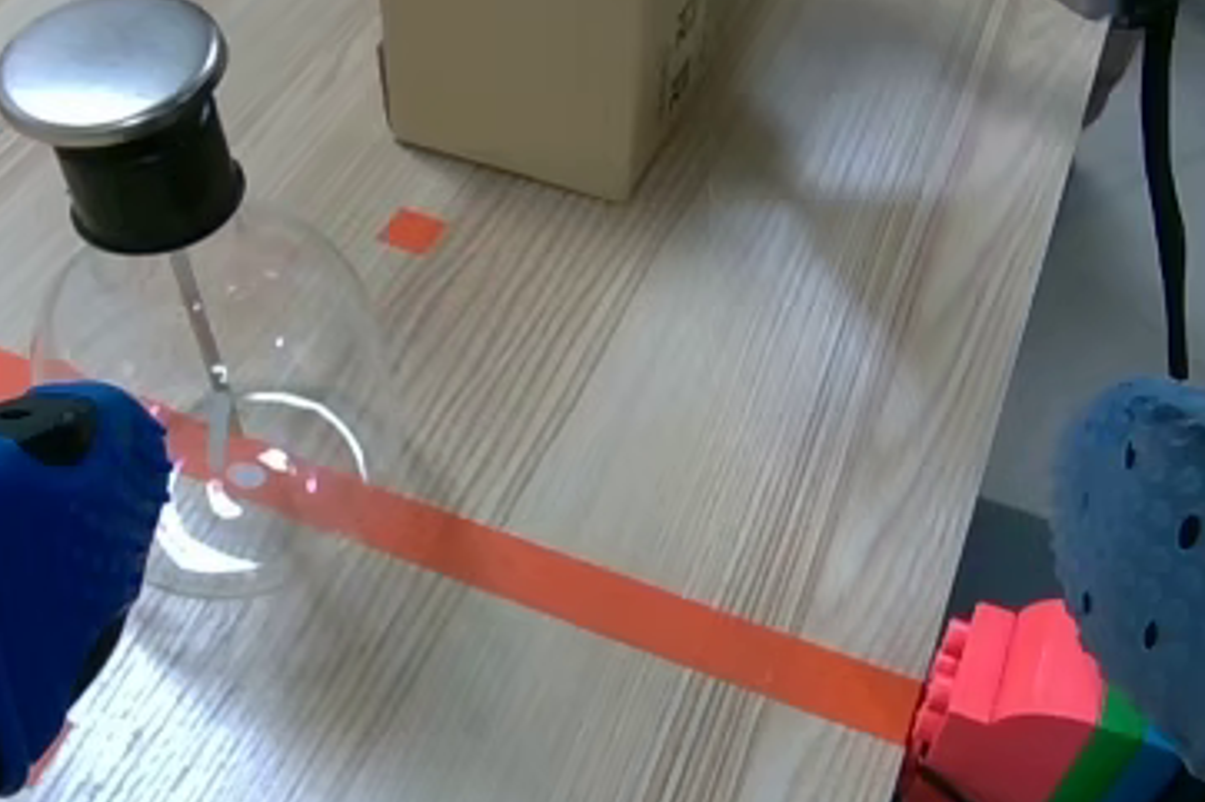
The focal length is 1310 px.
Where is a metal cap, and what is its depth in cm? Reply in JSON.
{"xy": [108, 68], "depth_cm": 27.3}
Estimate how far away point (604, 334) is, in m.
0.431
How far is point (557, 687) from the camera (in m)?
0.346
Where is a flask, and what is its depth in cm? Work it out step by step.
Location: (198, 301)
Opposite edges: (35, 371), (302, 222)
Span in pixels = sqrt((302 - 35)**2 + (371 - 222)**2) = 306 px
Actual span ~ 7.6 cm
Depth = focal length * actual span / span in pixels = 1310 * 7.6 / 306 = 32.5 cm
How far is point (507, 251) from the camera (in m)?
0.458
